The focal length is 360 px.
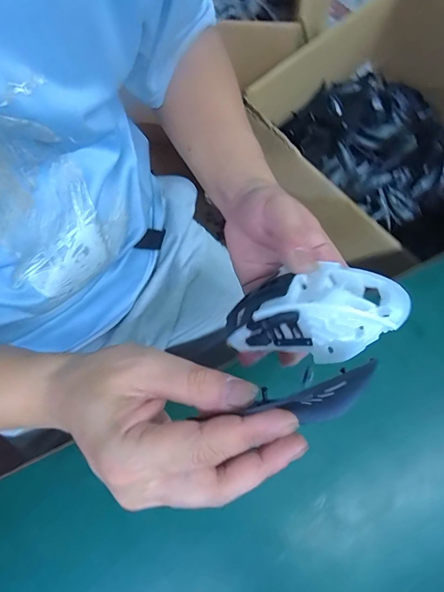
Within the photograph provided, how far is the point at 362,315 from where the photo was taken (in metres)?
0.194

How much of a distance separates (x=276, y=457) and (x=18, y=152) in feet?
0.862

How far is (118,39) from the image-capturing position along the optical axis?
0.256 metres

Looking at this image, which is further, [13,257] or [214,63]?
[214,63]

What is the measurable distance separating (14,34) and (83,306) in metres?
0.242

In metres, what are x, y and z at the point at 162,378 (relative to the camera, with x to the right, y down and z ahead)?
(-0.032, 0.045, 0.192)

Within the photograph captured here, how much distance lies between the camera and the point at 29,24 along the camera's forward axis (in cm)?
19.9

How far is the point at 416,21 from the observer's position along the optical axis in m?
0.644

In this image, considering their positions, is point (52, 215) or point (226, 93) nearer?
point (52, 215)

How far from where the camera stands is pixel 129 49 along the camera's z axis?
0.893 ft

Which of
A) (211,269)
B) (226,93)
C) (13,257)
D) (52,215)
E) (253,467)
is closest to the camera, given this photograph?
(253,467)

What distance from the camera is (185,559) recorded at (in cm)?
28.7

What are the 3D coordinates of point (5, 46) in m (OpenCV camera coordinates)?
(-0.118, -0.136, 0.195)

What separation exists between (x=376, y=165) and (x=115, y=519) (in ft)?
1.981

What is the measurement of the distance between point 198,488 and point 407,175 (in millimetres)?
623

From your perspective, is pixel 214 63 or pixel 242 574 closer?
pixel 242 574

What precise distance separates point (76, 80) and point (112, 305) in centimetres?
22.7

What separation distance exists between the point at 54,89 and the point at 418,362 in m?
0.361

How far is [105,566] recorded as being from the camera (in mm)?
283

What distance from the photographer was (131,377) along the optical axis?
19.6cm

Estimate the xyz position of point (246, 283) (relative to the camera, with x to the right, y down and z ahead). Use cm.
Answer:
(2.1, -1.1, 31.3)

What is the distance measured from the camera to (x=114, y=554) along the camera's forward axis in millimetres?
286

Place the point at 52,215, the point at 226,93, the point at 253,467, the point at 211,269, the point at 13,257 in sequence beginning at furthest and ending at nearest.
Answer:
1. the point at 211,269
2. the point at 226,93
3. the point at 52,215
4. the point at 13,257
5. the point at 253,467
